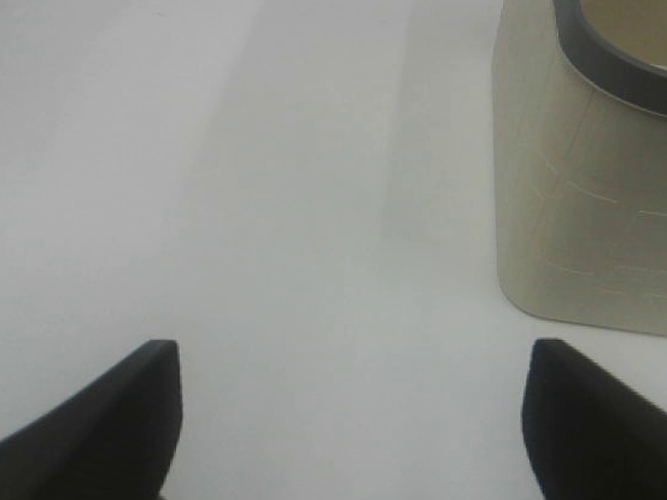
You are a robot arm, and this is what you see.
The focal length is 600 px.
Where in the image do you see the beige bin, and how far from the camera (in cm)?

x=625, y=188, 29.2 cm

